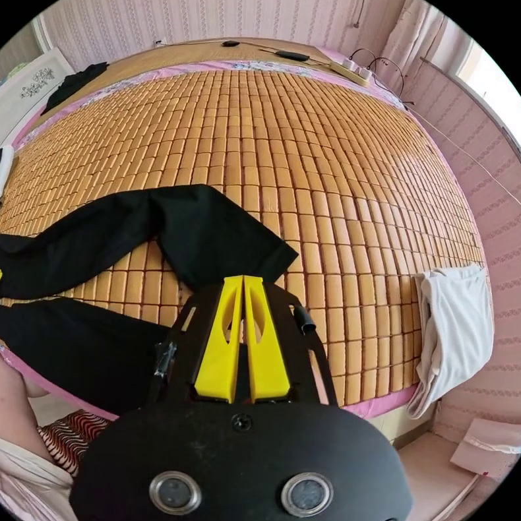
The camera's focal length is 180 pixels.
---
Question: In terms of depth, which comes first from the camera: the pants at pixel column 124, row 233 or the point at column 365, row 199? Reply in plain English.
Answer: It looks like the pants at pixel column 124, row 233 is nearer.

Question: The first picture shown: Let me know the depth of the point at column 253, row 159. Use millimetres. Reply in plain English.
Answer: Looks like 254 millimeters.

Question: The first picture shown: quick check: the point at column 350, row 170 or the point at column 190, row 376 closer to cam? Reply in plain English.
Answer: The point at column 190, row 376, it seems.

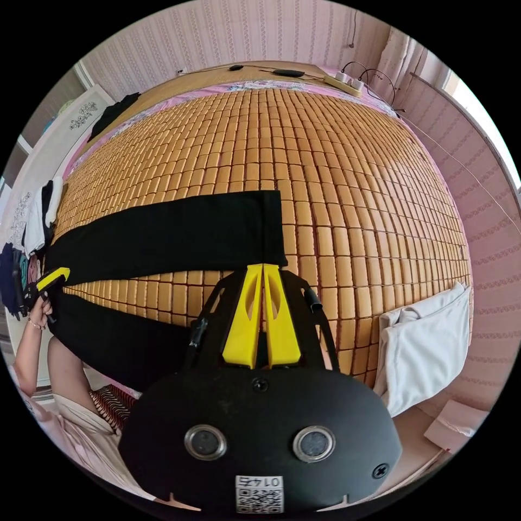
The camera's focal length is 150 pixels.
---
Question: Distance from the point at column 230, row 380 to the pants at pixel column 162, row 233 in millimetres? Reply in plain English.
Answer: Roughly 215 millimeters.

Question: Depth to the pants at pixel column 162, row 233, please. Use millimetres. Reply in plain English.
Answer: The camera is 191 millimeters from the pants at pixel column 162, row 233.

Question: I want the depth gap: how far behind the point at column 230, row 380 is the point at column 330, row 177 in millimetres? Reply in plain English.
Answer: Approximately 157 millimeters.

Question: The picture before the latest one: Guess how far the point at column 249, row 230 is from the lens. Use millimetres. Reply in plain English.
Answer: About 211 millimeters.

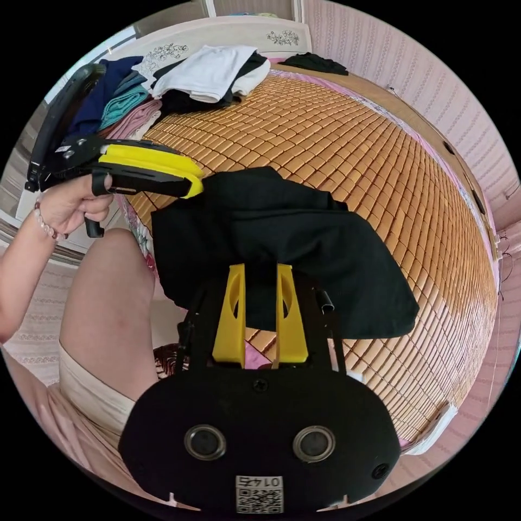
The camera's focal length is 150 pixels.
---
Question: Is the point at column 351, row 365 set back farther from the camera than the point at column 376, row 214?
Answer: no

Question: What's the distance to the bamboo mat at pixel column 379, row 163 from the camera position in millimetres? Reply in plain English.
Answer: 222 millimeters or so.

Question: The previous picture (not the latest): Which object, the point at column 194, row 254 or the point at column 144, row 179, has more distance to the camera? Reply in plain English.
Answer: The point at column 144, row 179 is further.

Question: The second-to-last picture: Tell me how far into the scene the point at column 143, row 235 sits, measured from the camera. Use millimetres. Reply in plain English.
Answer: It's roughly 192 millimeters from the lens.

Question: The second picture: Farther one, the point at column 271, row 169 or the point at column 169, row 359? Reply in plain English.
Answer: Probably the point at column 271, row 169.

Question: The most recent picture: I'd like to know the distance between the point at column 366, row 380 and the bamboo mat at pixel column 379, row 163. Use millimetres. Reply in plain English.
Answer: Roughly 408 millimeters in a straight line.

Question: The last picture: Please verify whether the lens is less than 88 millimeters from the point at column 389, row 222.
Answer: no

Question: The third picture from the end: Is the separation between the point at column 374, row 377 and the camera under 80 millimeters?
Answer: no

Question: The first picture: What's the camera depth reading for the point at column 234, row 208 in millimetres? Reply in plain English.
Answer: Looks like 217 millimeters.

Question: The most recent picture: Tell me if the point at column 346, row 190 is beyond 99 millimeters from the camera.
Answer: yes

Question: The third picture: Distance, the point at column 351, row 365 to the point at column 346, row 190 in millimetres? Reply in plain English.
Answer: 264 millimeters

